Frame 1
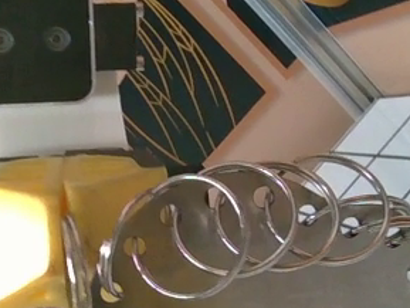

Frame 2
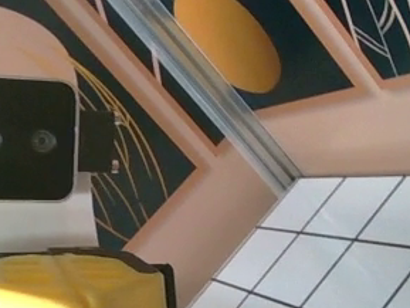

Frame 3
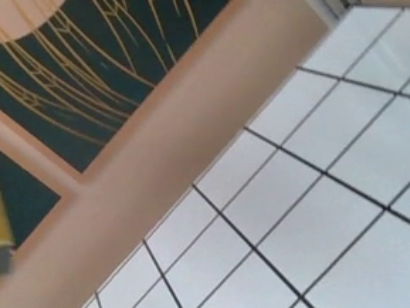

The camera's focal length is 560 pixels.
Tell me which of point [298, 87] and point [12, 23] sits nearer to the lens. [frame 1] Point [12, 23]
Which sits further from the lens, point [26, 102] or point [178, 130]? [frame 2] Point [178, 130]
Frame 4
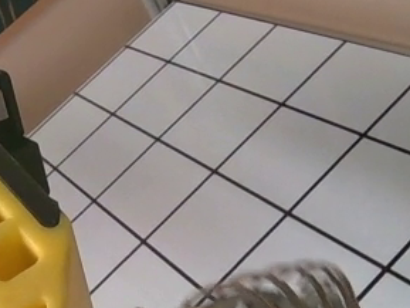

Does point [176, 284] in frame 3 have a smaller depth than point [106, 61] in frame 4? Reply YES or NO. YES
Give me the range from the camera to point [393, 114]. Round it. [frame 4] ~21 in
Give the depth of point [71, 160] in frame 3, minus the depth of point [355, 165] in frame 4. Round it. 10 in
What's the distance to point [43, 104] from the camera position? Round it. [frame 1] ~7 in
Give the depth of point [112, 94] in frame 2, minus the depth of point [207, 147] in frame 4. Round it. 8 in
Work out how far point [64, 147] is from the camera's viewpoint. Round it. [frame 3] ~29 in
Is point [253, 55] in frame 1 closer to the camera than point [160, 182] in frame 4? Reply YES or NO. NO
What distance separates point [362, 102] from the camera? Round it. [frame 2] ~27 in
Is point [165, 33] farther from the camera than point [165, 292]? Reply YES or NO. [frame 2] YES
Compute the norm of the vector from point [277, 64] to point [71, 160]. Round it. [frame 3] ~12 in
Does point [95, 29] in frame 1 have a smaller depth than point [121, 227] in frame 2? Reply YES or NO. YES
